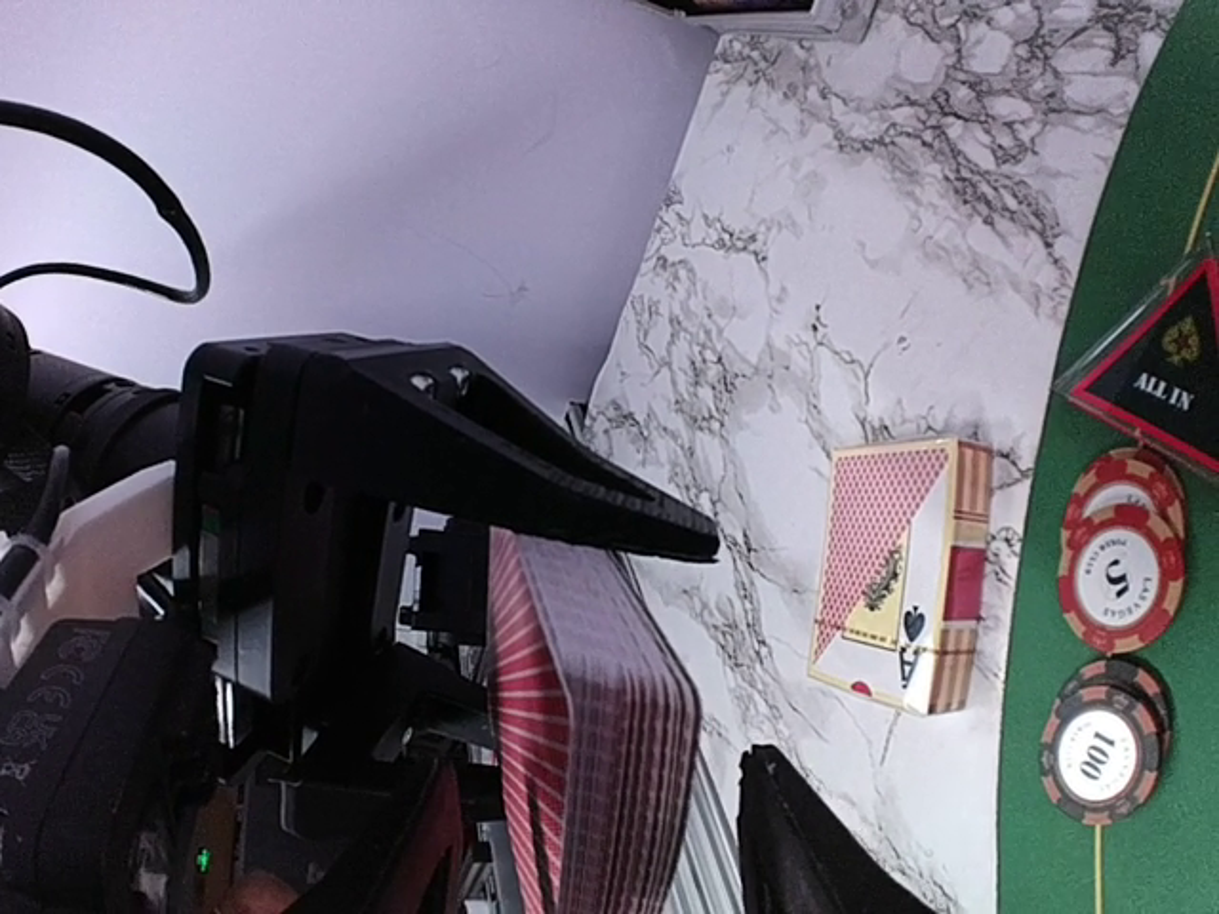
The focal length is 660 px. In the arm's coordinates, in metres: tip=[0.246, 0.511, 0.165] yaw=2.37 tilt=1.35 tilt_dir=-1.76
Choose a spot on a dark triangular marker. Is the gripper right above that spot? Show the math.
Dark triangular marker: at (1153, 385)
Going straight down, the gripper lands at: (601, 784)
Error right in the image ≈ 0.056 m
Error up in the image ≈ 0.078 m
Image right, in the arm's axes = (cos(yaw), sin(yaw)) = (cos(2.37), sin(2.37)) = (-0.717, 0.697)
Image up, in the arm's axes = (-sin(yaw), cos(yaw)) = (-0.697, -0.717)
Move = error right · image right + error up · image up = 0.056 · (-0.717, 0.697) + 0.078 · (-0.697, -0.717) = (-0.095, -0.017) m
New position = tip + move = (0.246, 0.511) + (-0.095, -0.017) = (0.151, 0.494) m
Length of the move = √((-0.095)² + (-0.017)²) = 0.097 m
Lined up (within 0.02 m)? 0.097 ≥ 0.02, so no
